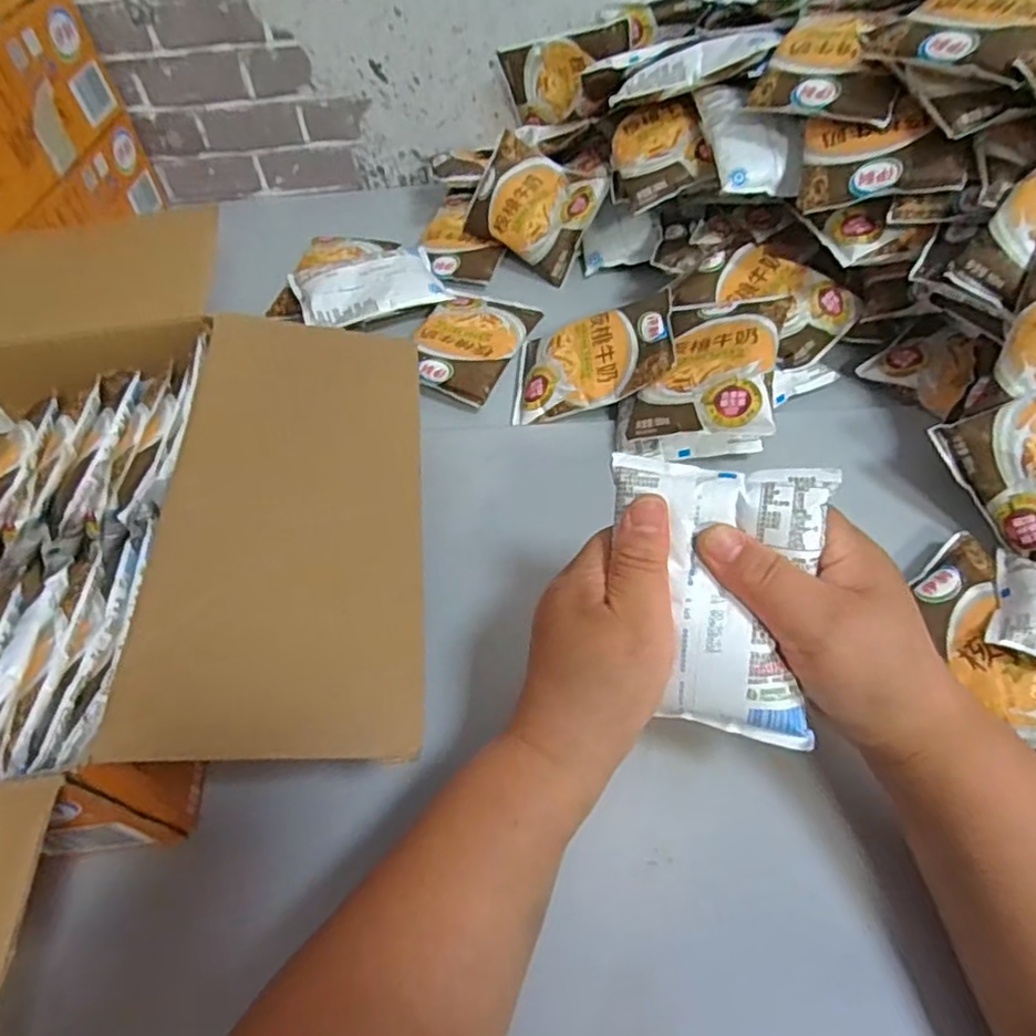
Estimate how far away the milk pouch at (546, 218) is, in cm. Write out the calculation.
Edges: (596, 148), (534, 272)
Actual span ~ 13.0 cm
Span in pixels = sqrt((596 - 534)**2 + (272 - 148)**2) = 139 px
Focal length ~ 690 px
Depth = focal length * actual span / span in pixels = 690 * 13.0 / 139 = 64.5 cm
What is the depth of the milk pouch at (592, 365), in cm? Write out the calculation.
Edges: (515, 389), (672, 336)
Actual span ~ 13.0 cm
Span in pixels = sqrt((672 - 515)**2 + (389 - 336)**2) = 166 px
Depth = focal length * actual span / span in pixels = 690 * 13.0 / 166 = 54.0 cm
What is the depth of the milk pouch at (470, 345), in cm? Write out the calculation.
Edges: (516, 303), (452, 399)
Actual span ~ 9.7 cm
Span in pixels = sqrt((516 - 452)**2 + (399 - 303)**2) = 115 px
Depth = focal length * actual span / span in pixels = 690 * 9.7 / 115 = 58.2 cm
